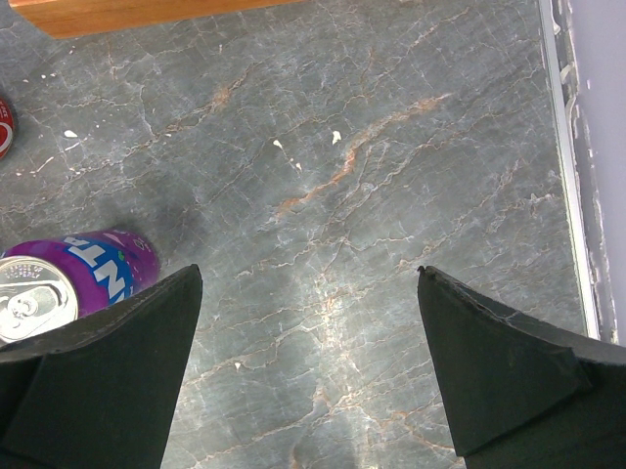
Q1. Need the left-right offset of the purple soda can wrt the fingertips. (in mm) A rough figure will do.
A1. 129 millimetres left.

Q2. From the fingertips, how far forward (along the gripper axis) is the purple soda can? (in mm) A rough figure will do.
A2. Approximately 23 millimetres.

